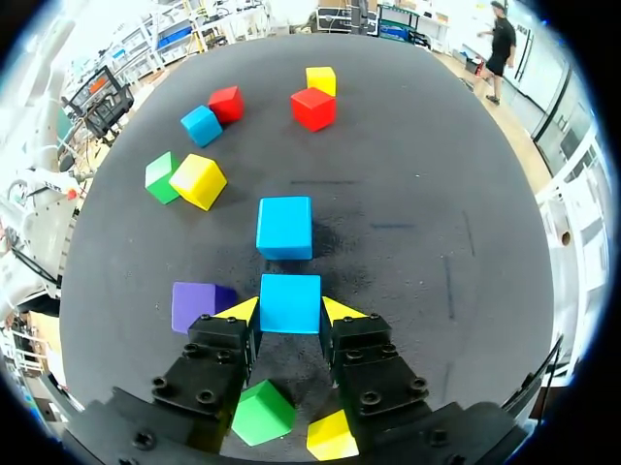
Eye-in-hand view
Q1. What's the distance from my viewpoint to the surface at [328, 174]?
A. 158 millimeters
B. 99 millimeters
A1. A

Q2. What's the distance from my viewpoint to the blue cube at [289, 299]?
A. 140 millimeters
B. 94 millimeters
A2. B

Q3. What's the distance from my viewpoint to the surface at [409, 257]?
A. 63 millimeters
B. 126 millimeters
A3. B

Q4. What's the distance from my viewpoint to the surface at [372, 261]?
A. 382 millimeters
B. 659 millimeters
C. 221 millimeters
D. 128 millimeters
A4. D

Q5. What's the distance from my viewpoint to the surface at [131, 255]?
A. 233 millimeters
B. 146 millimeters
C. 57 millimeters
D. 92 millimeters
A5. B

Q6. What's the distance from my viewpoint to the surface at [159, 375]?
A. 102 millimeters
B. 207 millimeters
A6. A

